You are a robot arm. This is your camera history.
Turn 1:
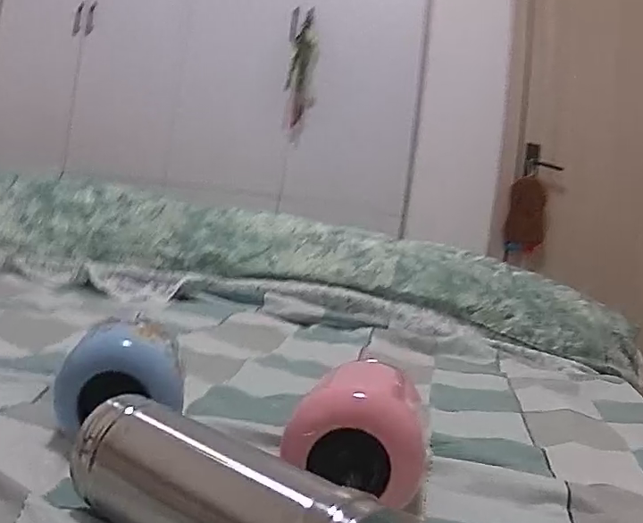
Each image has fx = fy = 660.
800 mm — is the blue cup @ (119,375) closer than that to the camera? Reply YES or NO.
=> YES.
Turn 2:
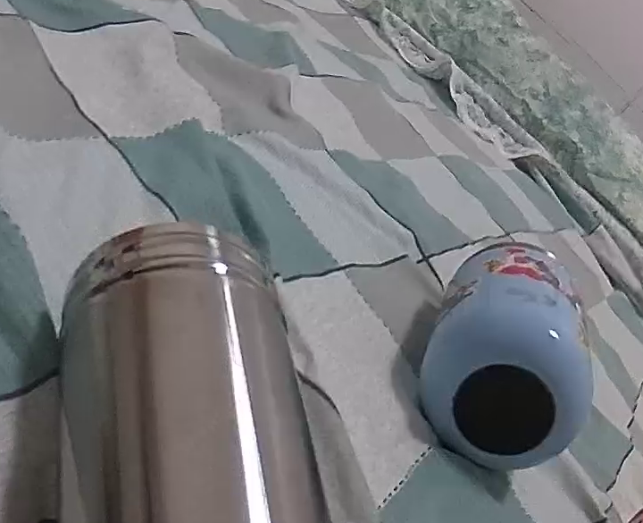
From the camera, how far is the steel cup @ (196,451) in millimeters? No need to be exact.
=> 114
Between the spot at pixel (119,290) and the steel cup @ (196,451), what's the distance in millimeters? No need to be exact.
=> 44
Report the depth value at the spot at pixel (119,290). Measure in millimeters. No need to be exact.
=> 140
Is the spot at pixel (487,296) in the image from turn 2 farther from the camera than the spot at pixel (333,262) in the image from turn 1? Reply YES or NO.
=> NO.
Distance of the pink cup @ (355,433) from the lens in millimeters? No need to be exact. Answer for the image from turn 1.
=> 337
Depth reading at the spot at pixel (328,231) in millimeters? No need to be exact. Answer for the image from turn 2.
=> 362
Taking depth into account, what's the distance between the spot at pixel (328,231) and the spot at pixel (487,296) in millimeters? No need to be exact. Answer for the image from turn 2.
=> 103
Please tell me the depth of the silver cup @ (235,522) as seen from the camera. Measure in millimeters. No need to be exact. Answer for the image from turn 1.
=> 234
